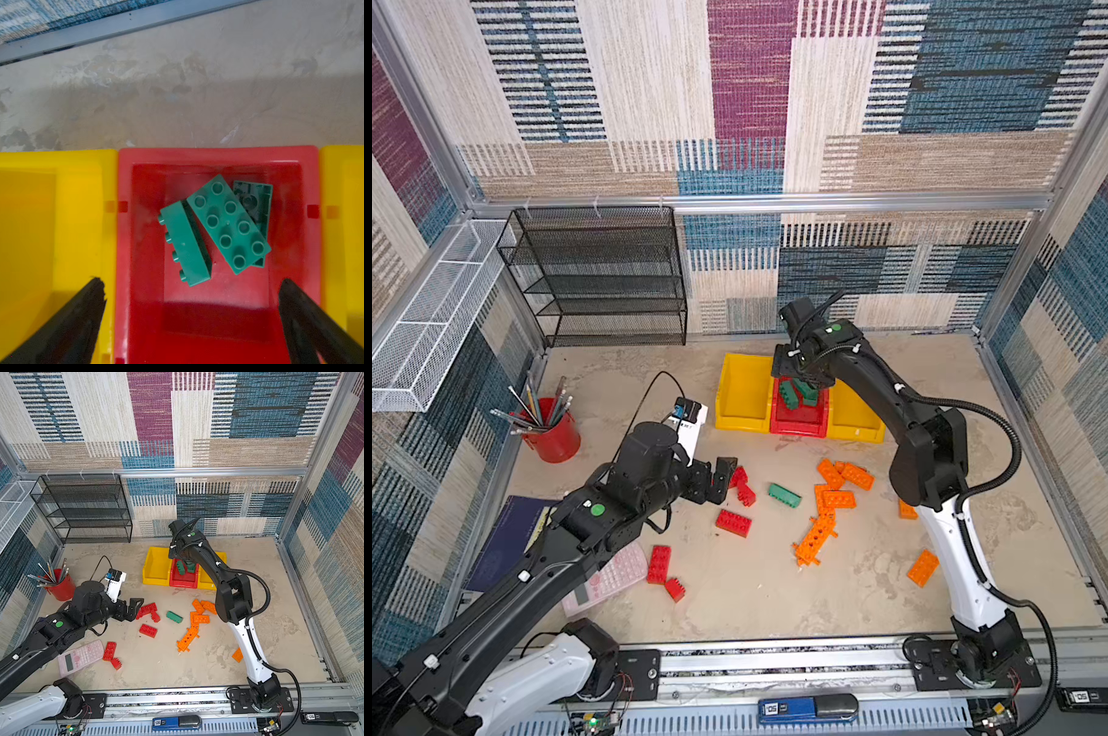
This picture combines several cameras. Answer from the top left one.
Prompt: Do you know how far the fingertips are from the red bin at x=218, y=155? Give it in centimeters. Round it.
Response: 7

